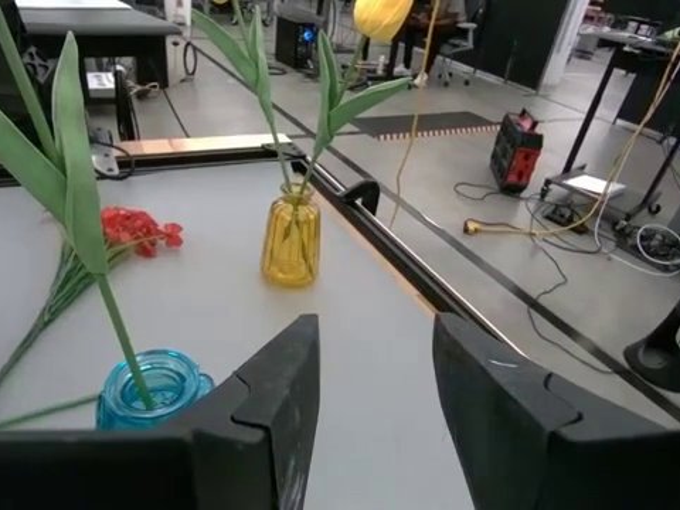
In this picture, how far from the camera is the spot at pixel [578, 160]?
151.1 in.
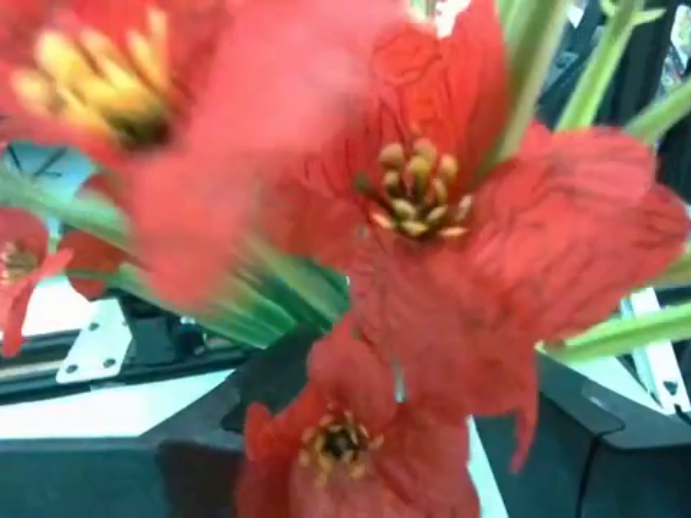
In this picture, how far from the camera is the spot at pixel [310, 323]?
3.9 in.
